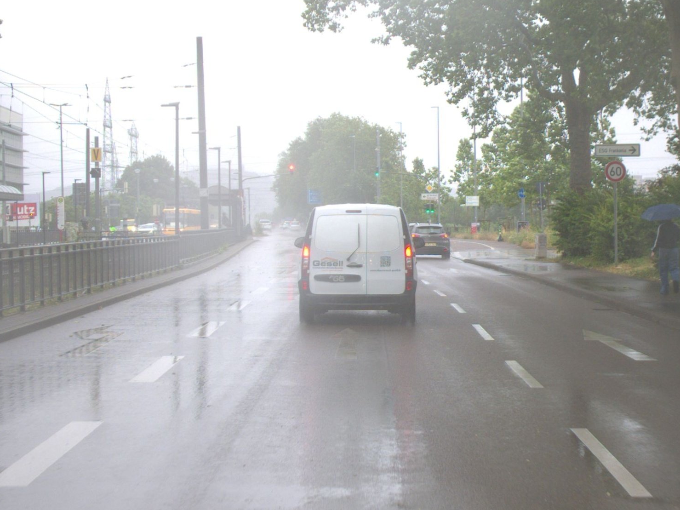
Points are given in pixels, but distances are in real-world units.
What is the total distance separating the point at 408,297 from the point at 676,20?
21.6 meters

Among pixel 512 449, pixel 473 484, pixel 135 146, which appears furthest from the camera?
pixel 135 146

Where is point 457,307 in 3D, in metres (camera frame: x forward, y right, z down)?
(26.38, 1.96, 0.87)

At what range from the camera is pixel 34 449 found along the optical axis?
9.25 meters

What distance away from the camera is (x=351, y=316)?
22429 mm

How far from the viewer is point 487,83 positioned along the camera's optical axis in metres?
58.3

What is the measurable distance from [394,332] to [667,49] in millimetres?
18986

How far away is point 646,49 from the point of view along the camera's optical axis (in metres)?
39.5

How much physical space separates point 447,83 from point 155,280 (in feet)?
87.1

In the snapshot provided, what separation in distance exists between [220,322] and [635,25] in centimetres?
2233

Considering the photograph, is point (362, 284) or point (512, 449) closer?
point (512, 449)

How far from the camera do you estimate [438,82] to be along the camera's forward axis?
58395mm

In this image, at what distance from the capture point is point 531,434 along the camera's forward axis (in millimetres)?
10063

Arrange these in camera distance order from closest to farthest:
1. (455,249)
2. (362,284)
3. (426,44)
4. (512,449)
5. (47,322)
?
(512,449) → (47,322) → (362,284) → (426,44) → (455,249)

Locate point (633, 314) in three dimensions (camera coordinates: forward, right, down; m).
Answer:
(25.30, 4.74, 0.95)

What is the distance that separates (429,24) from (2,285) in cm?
2859

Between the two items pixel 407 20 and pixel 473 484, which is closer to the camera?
pixel 473 484

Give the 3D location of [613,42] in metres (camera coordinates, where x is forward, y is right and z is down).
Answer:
(43.17, 7.52, -5.82)

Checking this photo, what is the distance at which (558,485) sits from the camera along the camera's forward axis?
789cm

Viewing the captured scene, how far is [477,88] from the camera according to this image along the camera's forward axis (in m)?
58.3

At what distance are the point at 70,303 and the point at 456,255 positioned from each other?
4044 centimetres

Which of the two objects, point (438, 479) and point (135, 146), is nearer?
point (438, 479)

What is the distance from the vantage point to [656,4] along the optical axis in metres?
40.4
